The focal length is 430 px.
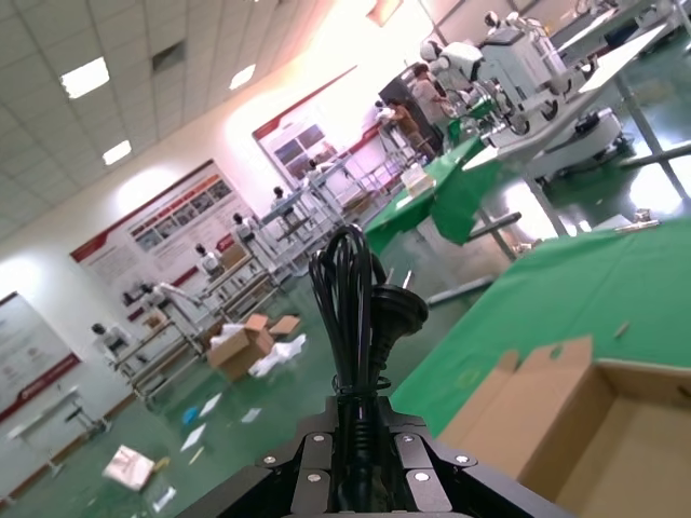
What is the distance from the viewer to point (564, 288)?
0.79 metres

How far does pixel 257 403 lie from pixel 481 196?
244.4 centimetres

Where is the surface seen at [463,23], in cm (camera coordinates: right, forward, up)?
(269.4, 934.8, 520.8)

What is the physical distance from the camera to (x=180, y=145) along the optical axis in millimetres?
8668

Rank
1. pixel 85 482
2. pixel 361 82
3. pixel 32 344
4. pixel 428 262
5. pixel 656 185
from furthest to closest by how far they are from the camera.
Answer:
pixel 361 82
pixel 32 344
pixel 85 482
pixel 428 262
pixel 656 185

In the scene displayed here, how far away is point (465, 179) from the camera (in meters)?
2.71

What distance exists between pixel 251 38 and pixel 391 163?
3674 mm

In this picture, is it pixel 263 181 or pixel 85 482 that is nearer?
pixel 85 482

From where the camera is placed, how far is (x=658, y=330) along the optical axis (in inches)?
22.34

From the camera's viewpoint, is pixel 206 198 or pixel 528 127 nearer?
pixel 528 127

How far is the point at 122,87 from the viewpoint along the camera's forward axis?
234.43 inches

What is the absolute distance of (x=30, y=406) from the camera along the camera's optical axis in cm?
748.5

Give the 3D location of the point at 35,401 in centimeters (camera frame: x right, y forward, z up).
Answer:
(-552.4, 751.9, -260.5)

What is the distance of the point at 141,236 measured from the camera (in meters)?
8.29

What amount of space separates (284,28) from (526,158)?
23.450ft

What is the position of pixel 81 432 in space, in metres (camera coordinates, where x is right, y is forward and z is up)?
(-4.718, 7.566, -3.167)

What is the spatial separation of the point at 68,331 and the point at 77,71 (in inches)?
194.48

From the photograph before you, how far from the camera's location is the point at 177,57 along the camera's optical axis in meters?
6.23

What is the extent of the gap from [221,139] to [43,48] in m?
4.68

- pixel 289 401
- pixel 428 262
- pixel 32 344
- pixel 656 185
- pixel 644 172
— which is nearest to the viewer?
pixel 656 185

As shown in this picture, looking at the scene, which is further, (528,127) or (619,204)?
(619,204)

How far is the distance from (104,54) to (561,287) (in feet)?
19.36

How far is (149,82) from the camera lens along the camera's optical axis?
6280 mm
